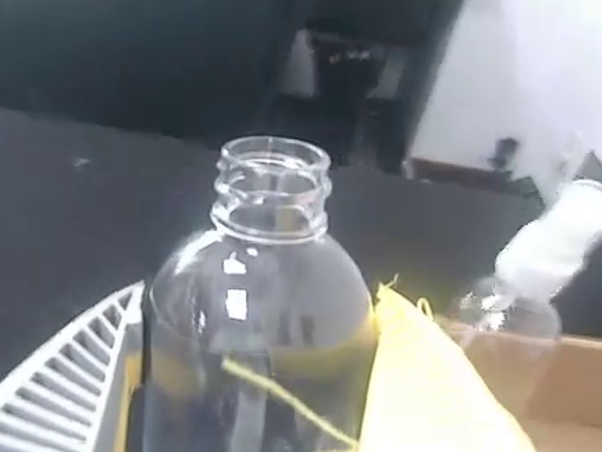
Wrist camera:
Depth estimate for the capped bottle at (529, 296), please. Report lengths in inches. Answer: 9.2 in
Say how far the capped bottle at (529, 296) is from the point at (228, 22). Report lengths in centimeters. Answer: 52.3 cm
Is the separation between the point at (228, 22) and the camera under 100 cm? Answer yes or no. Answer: Yes
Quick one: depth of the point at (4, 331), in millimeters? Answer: 317 mm
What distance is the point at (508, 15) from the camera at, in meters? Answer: 1.721 m
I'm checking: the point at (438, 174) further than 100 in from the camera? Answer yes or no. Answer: No
